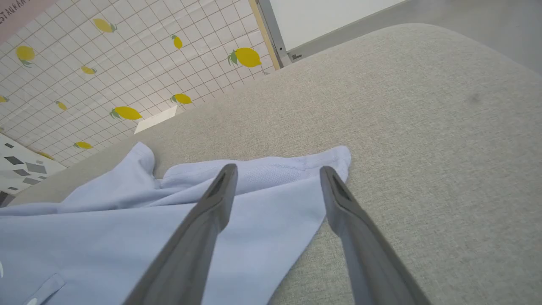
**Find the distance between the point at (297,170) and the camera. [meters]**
0.215 m

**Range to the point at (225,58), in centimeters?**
80.7 cm

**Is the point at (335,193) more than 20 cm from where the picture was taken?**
no

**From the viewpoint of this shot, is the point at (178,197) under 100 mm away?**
no

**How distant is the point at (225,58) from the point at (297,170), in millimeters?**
733 mm

